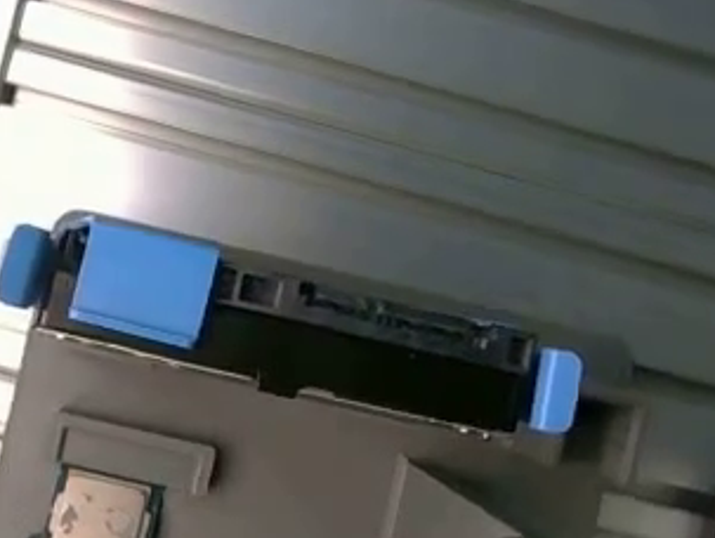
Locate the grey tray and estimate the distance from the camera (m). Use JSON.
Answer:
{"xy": [312, 451], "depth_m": 0.338}

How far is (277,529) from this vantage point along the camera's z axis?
1.098ft

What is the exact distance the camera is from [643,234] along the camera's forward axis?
37.0 cm

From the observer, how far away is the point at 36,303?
0.180 m

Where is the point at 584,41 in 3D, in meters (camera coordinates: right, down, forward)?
(0.083, -0.085, 0.369)

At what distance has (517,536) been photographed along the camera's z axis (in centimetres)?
22.2

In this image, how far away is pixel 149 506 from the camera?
32.2 cm

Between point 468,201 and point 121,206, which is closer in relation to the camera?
point 121,206

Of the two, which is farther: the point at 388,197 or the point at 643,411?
the point at 388,197

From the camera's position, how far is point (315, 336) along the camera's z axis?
19.1cm

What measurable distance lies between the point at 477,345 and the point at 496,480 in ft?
0.550

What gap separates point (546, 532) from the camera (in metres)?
0.353

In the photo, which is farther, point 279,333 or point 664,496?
point 664,496

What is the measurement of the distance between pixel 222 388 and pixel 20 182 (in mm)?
106

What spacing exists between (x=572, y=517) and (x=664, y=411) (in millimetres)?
54

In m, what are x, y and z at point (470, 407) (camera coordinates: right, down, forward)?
(0.023, 0.028, 0.195)

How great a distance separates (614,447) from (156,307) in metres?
0.198

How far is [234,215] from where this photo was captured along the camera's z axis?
0.344 m
